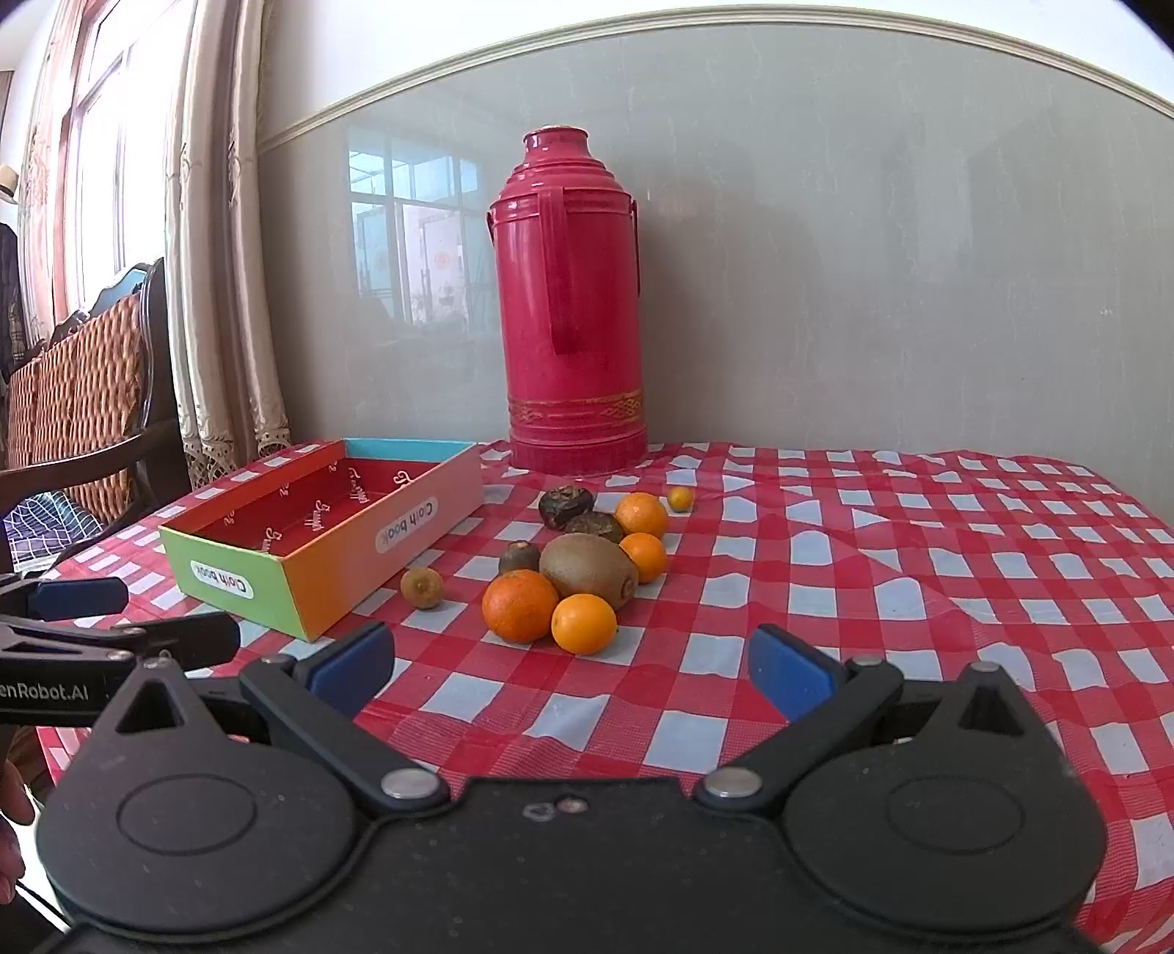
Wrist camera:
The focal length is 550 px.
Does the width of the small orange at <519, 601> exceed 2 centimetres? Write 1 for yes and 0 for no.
1

